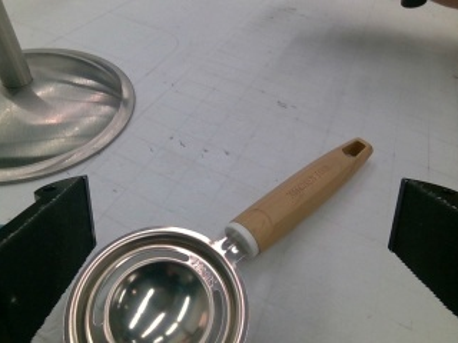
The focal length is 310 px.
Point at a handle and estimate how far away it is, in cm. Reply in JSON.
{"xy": [301, 189], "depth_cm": 16.6}
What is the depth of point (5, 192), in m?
0.170
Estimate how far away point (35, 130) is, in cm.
19.6
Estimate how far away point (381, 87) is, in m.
0.280
